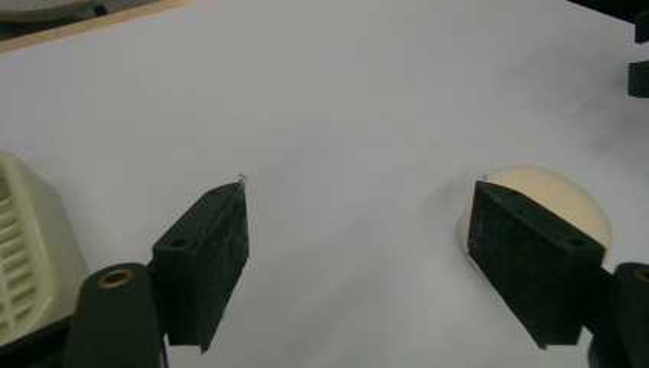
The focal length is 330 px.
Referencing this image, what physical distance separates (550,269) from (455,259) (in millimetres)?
117

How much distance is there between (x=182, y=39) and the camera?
1.034 feet

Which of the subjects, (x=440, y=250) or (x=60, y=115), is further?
(x=60, y=115)

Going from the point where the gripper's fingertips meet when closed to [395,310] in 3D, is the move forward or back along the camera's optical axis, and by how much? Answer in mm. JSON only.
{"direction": "forward", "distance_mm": 51}

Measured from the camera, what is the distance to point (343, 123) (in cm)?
24.8

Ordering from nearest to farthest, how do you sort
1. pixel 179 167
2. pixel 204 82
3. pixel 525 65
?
pixel 179 167 → pixel 204 82 → pixel 525 65

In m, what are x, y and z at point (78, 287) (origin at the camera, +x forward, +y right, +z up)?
(0.152, -0.113, -0.047)

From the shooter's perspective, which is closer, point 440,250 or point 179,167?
point 440,250

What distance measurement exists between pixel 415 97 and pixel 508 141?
7.7cm

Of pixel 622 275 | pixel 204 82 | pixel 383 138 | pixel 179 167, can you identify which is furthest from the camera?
pixel 204 82

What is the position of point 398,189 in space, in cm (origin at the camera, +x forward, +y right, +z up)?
(21.1, 4.7, -0.3)

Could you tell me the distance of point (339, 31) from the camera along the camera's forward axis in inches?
13.00

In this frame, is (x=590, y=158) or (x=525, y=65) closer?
(x=590, y=158)

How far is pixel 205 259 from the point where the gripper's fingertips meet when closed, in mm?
55

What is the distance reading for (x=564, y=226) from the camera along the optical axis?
0.244 ft

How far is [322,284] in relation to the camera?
172 millimetres

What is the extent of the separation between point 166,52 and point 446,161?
0.260 meters

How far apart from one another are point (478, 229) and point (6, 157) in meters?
0.232

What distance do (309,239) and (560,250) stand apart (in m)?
0.134

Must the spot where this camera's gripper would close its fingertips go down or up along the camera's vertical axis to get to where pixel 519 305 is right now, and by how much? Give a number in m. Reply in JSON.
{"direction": "down", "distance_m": 0.022}

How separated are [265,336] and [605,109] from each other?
0.307m

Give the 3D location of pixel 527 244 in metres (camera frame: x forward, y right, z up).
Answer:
(0.077, 0.047, -0.014)

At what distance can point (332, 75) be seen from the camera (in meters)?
0.284

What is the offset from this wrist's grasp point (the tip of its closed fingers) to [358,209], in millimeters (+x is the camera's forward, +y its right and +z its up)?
(87, 11, -8)

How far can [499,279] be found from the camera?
87mm

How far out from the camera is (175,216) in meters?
0.194

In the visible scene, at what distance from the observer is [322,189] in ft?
0.687
